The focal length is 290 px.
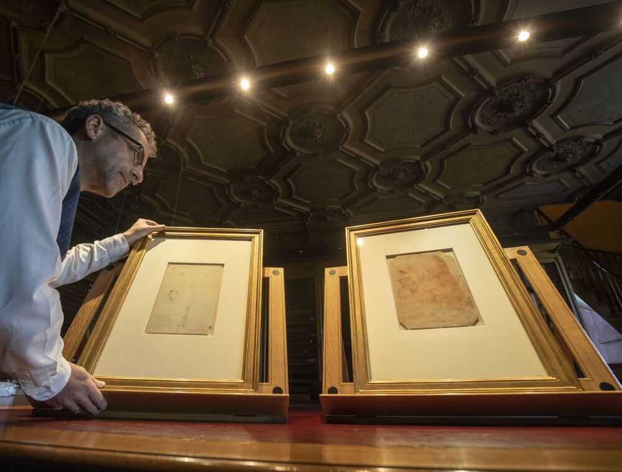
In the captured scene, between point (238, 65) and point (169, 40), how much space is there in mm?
788

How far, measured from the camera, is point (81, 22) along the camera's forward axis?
3.12 metres

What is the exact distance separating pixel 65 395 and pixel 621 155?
26.1ft

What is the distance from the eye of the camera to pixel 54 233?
83cm

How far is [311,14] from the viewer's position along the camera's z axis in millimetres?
3195

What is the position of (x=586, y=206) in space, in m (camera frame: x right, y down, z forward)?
(5.35, -0.57, 5.56)

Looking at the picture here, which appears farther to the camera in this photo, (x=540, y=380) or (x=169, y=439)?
(x=540, y=380)

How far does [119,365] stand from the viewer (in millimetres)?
969

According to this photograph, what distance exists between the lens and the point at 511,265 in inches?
41.1

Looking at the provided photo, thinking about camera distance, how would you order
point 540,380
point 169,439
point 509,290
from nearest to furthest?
point 169,439, point 540,380, point 509,290

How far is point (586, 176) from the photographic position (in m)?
5.52

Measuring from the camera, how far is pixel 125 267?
125cm

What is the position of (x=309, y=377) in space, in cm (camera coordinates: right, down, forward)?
(-3, 257, 522)

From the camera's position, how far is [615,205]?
304 inches

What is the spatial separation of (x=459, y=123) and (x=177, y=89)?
4013mm

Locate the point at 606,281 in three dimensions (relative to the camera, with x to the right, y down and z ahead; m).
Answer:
(6.26, 0.97, 6.06)

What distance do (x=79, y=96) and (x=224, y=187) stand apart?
2399 millimetres

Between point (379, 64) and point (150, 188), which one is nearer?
point (379, 64)

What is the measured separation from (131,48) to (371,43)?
2.83 m

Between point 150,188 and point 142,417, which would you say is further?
point 150,188

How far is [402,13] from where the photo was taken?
3.13 m

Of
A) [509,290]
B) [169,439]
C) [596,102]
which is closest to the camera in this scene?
[169,439]

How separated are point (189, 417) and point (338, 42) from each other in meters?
3.93
